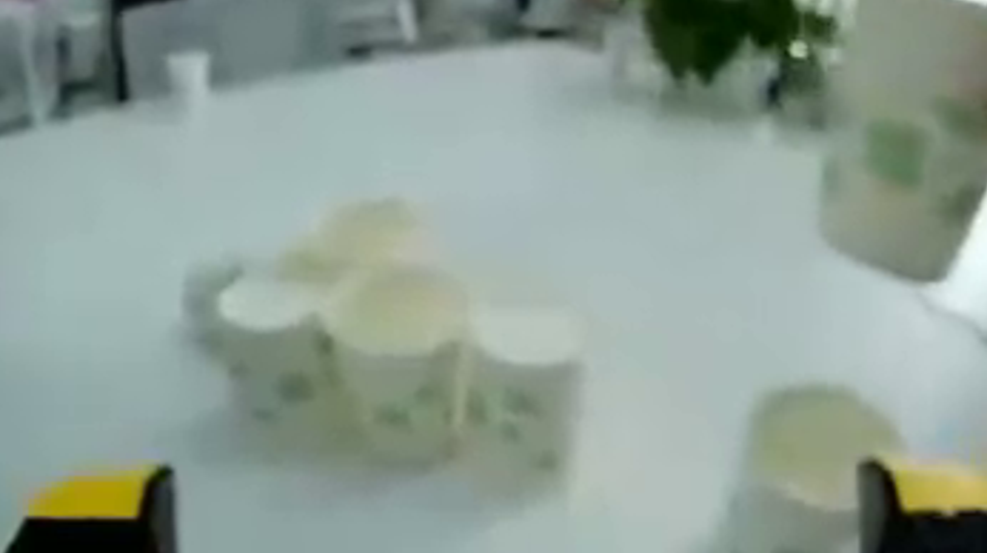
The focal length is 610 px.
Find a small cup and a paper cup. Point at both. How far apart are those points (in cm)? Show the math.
Small cup: pixel (272, 337), depth ≈ 26.1 cm
Paper cup: pixel (397, 317), depth ≈ 27.8 cm
Gap across the image ≈ 5.7 cm
Depth gap = 27.8 - 26.1 = 1.7 cm
Total distance = √(gap across the image² + depth gap²) = √(5.7² + 1.7²) = 5.9 cm
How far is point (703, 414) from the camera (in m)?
0.330
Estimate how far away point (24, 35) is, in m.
1.571
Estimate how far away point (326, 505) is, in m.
0.263
